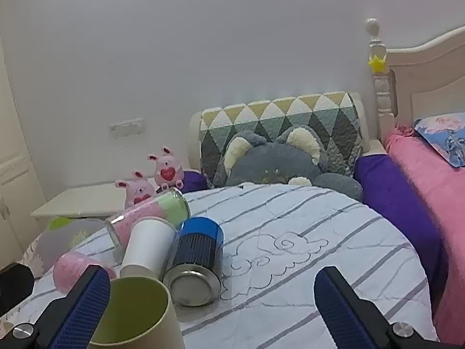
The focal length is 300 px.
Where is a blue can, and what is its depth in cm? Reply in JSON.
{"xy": [192, 273], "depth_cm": 30.6}
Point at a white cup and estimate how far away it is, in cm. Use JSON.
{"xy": [136, 345], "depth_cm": 16.9}
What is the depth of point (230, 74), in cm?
126.9
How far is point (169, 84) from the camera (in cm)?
137.8
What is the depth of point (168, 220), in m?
0.476
